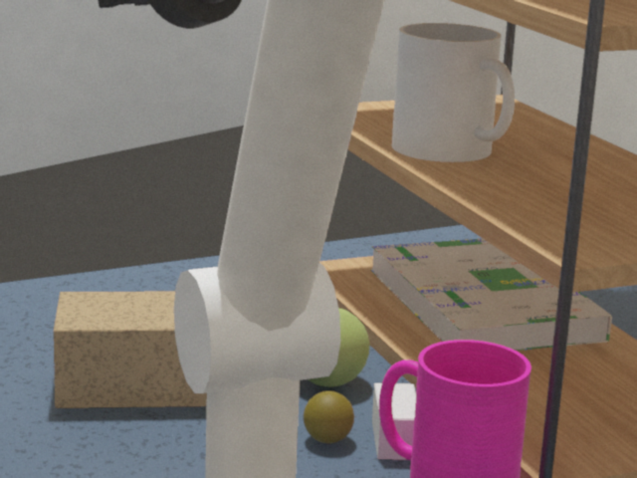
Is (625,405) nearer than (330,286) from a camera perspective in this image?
No

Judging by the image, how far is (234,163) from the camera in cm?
498.3

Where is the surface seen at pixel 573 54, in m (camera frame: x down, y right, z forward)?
(-0.679, 0.939, 4.995)

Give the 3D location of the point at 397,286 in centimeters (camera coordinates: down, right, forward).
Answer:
(4.6, 7.6, 130.9)

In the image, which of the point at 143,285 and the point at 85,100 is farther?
the point at 85,100

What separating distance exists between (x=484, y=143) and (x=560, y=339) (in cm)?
28.7

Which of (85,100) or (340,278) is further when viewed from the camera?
(85,100)

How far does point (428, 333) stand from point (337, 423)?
220 millimetres

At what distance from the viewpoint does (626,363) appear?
1181mm

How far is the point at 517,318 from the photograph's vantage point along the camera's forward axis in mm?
1201

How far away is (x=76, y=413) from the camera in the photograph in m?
1.08

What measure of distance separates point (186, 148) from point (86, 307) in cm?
406.5

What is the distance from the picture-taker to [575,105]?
16.519ft

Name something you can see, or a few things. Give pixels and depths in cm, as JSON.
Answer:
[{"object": "ball", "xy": [328, 417], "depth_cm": 103.1}, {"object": "book", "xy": [483, 295], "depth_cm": 125.0}]

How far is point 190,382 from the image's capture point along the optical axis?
0.76 m

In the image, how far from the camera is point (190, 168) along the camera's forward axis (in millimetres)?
4898

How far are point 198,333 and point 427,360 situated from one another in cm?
26.1

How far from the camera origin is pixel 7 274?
3825 millimetres
